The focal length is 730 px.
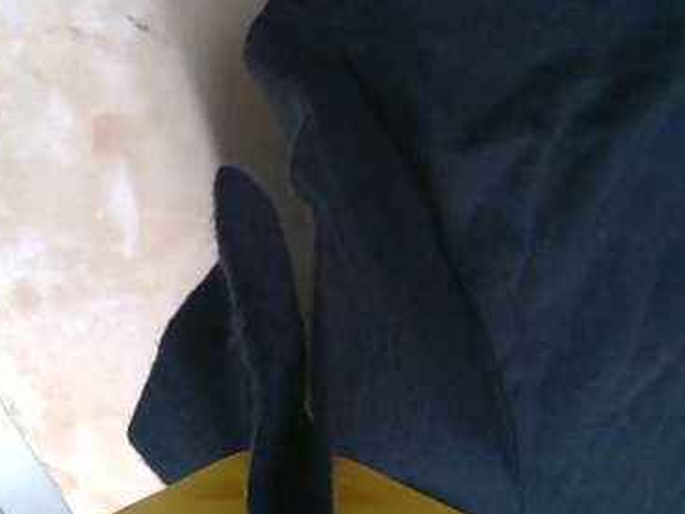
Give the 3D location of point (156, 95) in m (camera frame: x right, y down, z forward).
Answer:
(-0.048, -0.042, 0.185)

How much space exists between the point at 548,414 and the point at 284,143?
0.14m

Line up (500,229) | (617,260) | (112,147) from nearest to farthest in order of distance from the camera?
(112,147)
(500,229)
(617,260)

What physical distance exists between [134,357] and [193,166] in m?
0.06

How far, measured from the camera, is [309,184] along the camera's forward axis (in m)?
0.18

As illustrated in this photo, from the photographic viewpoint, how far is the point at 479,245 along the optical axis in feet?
0.74

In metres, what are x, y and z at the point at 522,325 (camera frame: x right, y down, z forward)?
(0.057, 0.022, 0.240)

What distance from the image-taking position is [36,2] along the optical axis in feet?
0.54

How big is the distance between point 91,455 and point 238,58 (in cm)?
13.4

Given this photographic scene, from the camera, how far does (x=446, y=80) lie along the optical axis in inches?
8.13

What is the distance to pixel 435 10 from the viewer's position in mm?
198

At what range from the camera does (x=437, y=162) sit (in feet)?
0.69

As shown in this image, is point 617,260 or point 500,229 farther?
point 617,260

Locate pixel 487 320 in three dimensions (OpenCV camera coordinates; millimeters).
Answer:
(45, 20, 233)

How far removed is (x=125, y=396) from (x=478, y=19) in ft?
0.50

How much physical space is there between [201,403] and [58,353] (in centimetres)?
10.6

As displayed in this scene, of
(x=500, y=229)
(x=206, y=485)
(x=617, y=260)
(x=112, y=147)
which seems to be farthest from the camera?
(x=617, y=260)

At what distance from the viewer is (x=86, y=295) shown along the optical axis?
0.668 ft

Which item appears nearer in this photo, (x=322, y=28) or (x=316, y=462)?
(x=316, y=462)

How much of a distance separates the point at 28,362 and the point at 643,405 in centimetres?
21.4

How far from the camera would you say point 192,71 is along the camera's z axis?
0.608 feet

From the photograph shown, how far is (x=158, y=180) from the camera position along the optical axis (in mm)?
196

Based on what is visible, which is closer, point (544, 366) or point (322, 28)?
point (322, 28)
